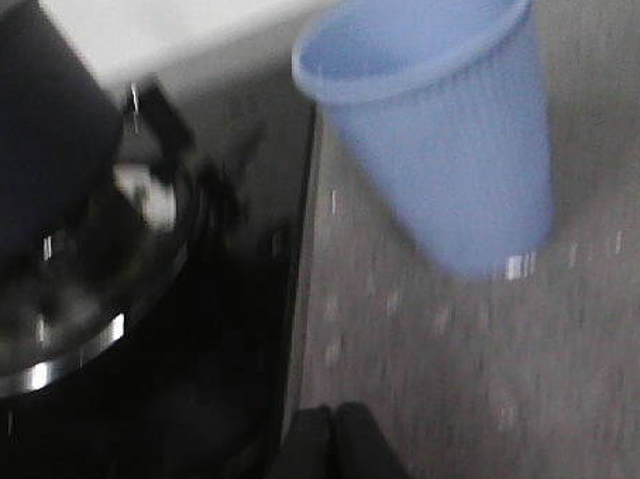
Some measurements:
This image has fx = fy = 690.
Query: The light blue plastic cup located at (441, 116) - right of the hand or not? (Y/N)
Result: Y
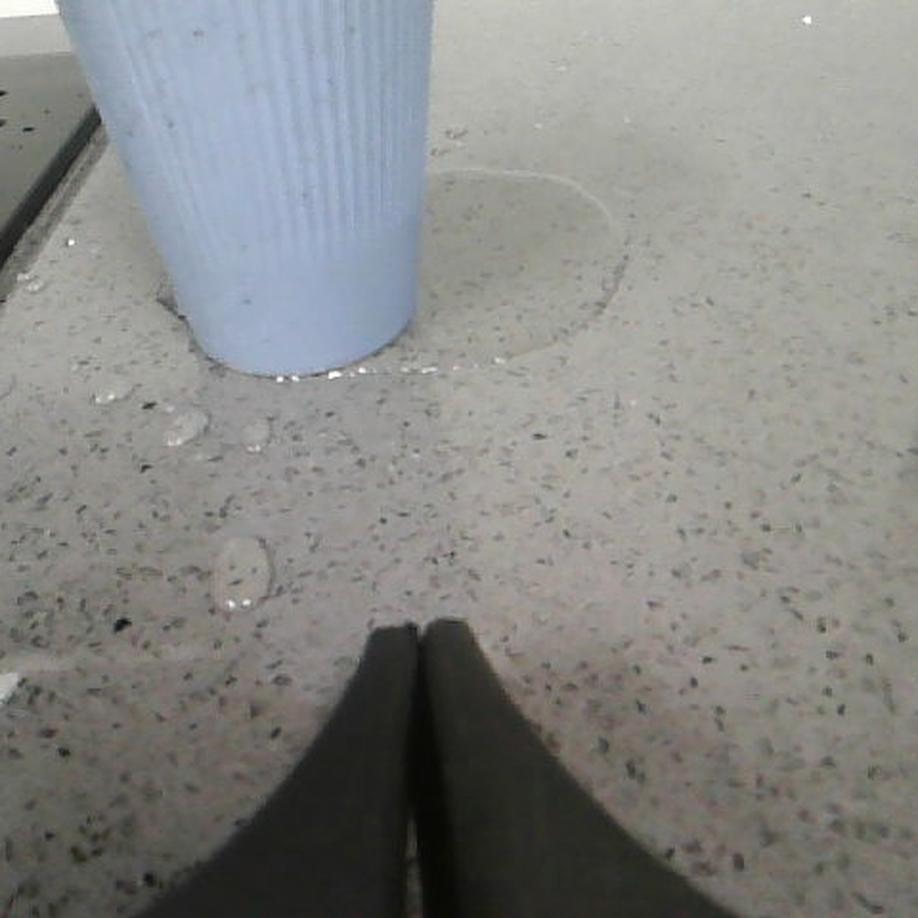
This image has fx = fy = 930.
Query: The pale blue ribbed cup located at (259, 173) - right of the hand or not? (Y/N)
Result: N
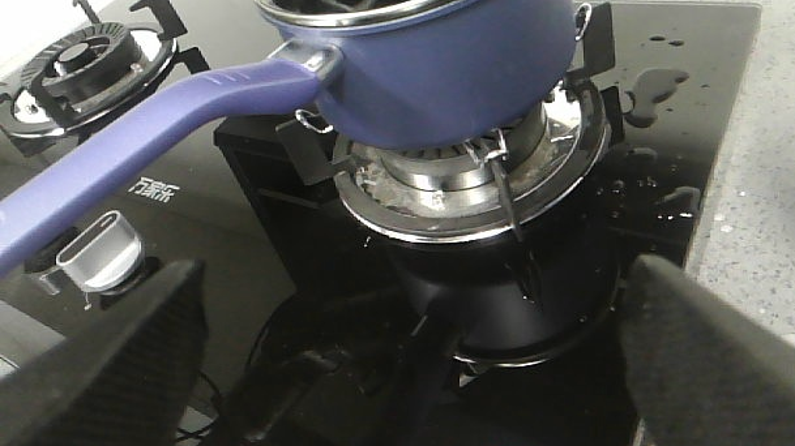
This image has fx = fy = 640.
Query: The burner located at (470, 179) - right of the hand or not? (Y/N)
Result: Y
